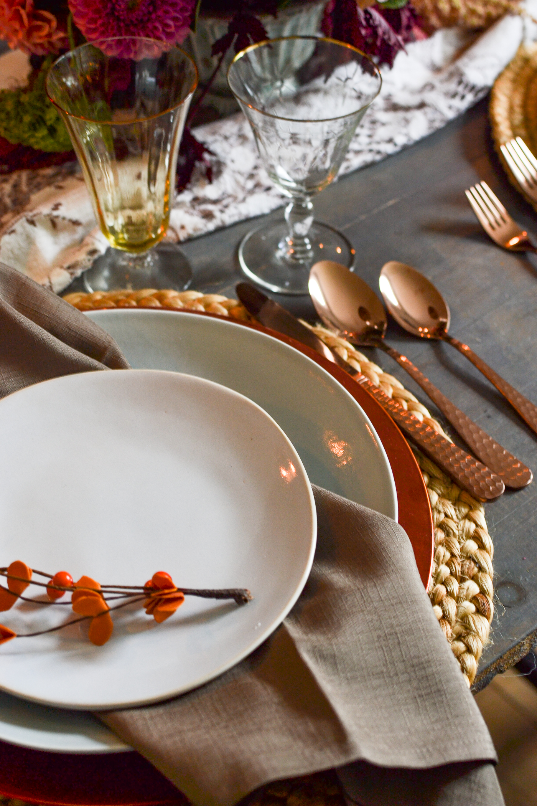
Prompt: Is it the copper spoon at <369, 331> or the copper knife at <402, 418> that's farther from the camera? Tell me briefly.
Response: The copper spoon, I'd say.

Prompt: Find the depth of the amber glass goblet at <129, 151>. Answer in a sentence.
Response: It's 51.3 cm away.

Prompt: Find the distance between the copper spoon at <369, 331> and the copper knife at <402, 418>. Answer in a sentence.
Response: The distance is about 9.5 cm.

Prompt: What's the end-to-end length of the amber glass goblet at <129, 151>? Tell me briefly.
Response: close to 15.1 cm

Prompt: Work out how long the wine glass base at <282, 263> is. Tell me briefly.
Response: Roughly 7.8 cm.

